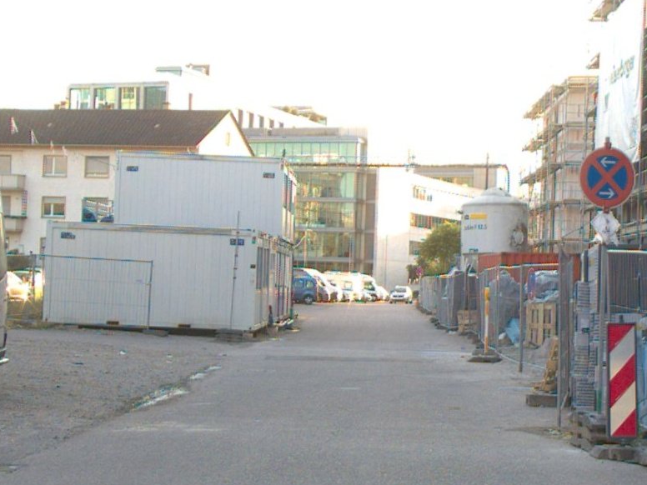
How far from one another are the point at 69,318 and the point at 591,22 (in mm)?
29853

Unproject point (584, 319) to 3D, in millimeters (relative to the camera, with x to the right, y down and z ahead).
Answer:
(3395, 956, 17394)

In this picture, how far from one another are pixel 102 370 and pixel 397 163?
35.0m

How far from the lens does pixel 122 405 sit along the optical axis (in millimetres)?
17653

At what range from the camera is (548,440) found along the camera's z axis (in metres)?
14.1

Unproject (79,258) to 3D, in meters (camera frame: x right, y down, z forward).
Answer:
(-6.99, 0.44, 39.17)

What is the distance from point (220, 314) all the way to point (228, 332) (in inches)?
53.3

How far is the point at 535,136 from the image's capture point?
7934 centimetres

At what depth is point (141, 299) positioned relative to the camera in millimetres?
39103

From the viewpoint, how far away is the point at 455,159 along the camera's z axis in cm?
5694

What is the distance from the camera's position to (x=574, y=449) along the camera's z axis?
521 inches

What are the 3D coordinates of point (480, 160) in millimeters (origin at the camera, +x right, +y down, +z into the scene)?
(6689, -3326, 57005)

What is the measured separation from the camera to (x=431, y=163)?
56.9 m

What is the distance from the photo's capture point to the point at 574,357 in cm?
1746

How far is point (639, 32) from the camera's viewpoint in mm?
46833
